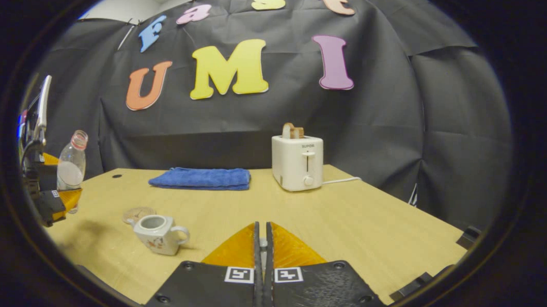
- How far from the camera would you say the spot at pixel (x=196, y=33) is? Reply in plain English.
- Along the camera's viewing axis, the spot at pixel (x=196, y=33) is 59.2 centimetres out.
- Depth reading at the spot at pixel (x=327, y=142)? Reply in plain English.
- Relative to the camera, the spot at pixel (x=327, y=142) sits at a depth of 68.5 centimetres.
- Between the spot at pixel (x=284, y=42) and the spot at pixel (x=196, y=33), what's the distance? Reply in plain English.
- The direct distance between the spot at pixel (x=284, y=42) and the spot at pixel (x=196, y=33) works out to 49.3 centimetres.
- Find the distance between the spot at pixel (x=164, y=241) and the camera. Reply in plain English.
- From the lens, the spot at pixel (x=164, y=241) is about 16.4 centimetres away.
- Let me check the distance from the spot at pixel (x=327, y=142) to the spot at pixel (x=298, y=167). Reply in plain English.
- Going straight from the spot at pixel (x=327, y=142) to the spot at pixel (x=298, y=167) covers 29.4 centimetres.
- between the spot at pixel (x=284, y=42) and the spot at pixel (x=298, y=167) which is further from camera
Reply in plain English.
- Of the spot at pixel (x=284, y=42) and the spot at pixel (x=298, y=167), the camera is farther from the spot at pixel (x=284, y=42).
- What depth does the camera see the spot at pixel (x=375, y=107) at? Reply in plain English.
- From the viewpoint of this photo, the spot at pixel (x=375, y=107) is 58.5 centimetres away.
